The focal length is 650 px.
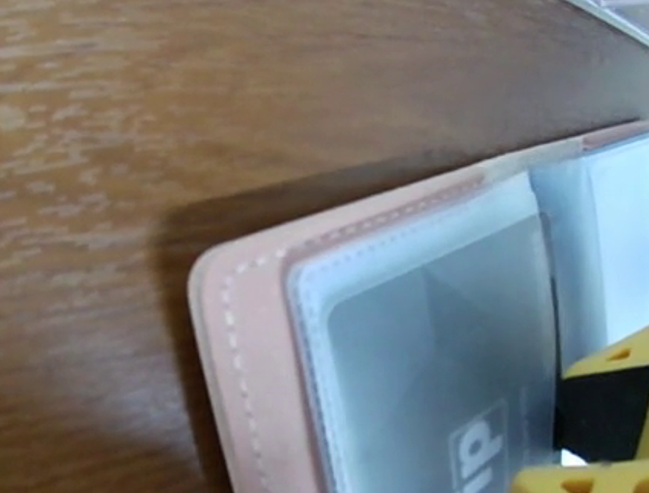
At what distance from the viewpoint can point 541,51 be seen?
5.00 inches

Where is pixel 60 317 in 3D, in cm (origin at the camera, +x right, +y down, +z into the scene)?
(-3.0, 0.8, 6.8)

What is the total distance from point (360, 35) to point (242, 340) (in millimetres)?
50

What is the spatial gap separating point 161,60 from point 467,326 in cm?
6.2

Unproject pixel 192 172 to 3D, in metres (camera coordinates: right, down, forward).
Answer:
(-0.016, -0.009, 0.078)

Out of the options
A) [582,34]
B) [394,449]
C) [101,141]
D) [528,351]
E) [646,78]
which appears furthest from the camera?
[646,78]

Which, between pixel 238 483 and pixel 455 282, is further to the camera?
pixel 455 282

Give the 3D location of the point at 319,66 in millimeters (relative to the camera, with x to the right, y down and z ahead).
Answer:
(-1, -26, 90)

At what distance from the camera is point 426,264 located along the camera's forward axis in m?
0.10

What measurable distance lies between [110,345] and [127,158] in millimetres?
22

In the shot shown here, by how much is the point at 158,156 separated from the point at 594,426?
0.10 m

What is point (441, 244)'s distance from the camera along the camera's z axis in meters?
0.10

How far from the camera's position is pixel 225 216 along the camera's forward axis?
0.08 meters

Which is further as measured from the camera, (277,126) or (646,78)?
(646,78)

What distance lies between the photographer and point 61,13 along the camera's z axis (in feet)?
0.22

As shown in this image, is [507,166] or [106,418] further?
[507,166]

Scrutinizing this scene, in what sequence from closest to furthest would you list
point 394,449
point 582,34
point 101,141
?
point 101,141 → point 394,449 → point 582,34

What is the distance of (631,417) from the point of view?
0.365ft

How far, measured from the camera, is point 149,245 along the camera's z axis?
0.07m

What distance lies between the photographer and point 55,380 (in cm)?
6.8

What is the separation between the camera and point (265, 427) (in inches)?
3.13

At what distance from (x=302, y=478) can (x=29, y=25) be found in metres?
0.07
